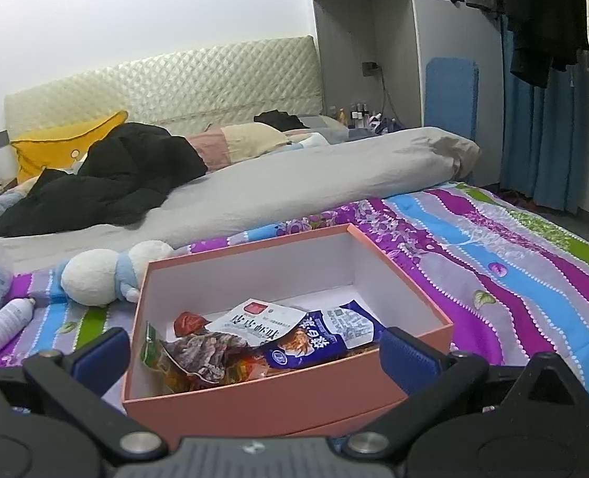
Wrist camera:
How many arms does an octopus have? An octopus has eight arms.
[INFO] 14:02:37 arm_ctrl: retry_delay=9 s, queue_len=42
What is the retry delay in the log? The retry delay is 9 s.
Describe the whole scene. An open pink box with a white interior sits on a bed covered in purple, blue and green patterned fabric, with several packets inside it. Behind it are a rolled-up grey cover, a dark cloth, pillows and a pale quilted headboard, with a white plush toy to the left. Dark gripper parts with blue pads show along the bottom edge, and blue curtains hang at the right.
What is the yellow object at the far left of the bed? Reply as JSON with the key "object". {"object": "pillow"}
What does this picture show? A robot gripper's view of an open pink box holding several packets, set on a bed with colorful striped bedding.
Tell me the distance from the camera to the point at (454, 39). 189.0 cm.
Give me the range from the camera to the blue packet at (317, 335). 51.4 cm.
